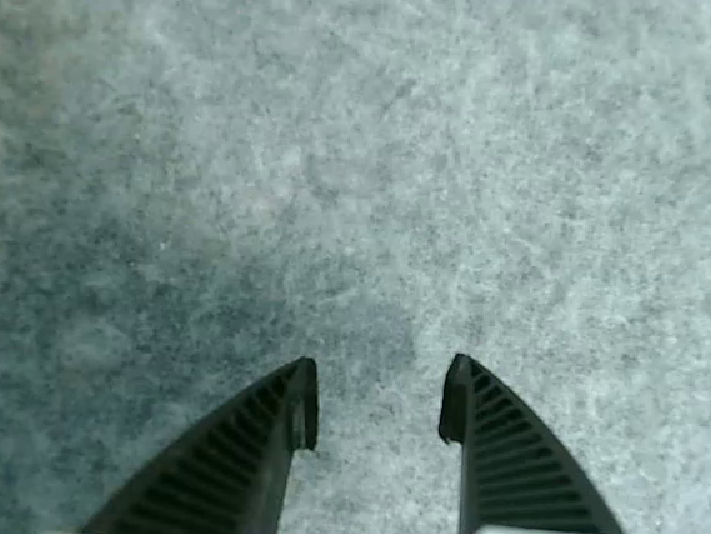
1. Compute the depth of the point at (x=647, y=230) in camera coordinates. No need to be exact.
0.15 metres
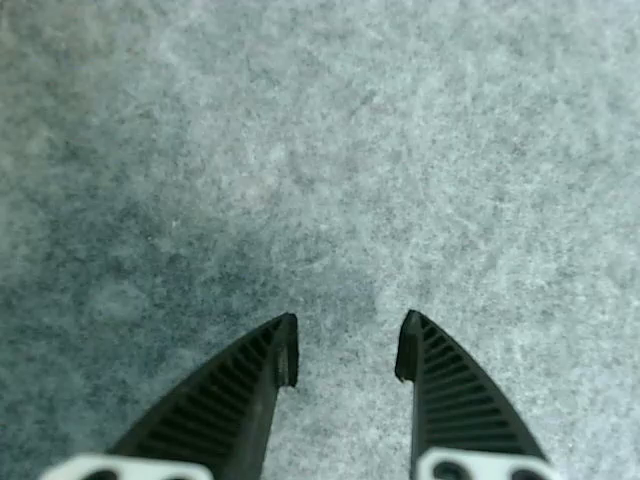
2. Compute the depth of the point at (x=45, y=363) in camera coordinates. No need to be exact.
0.12 metres
